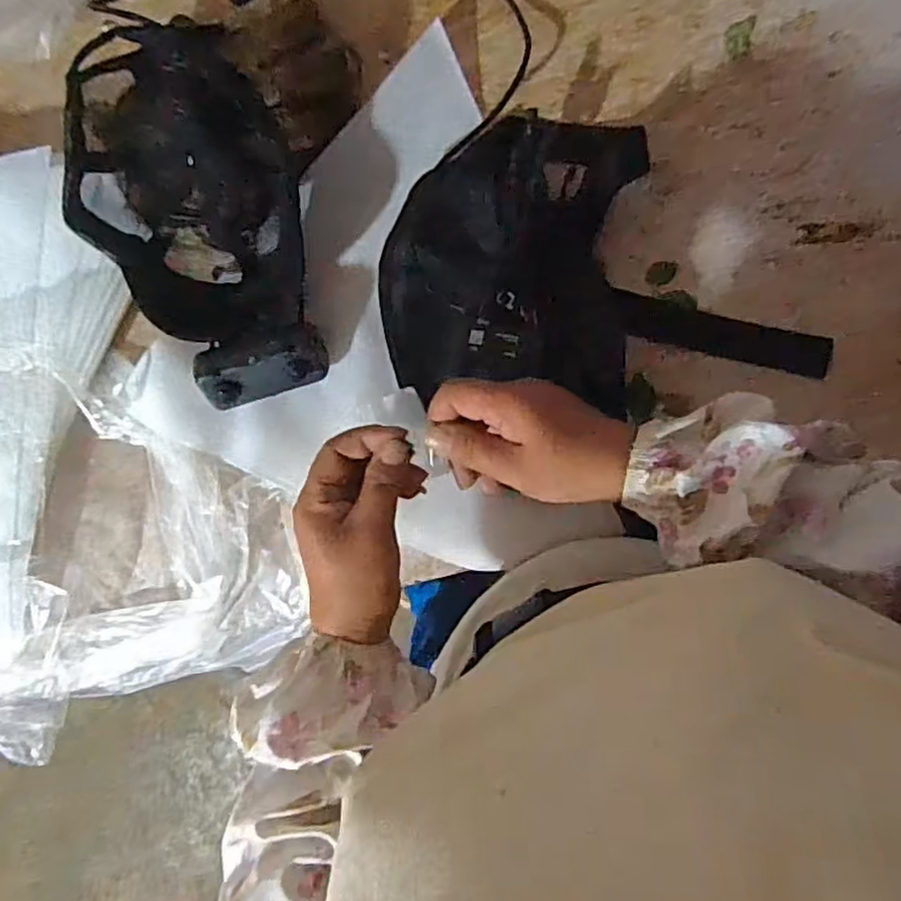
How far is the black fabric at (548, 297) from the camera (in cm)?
51.8
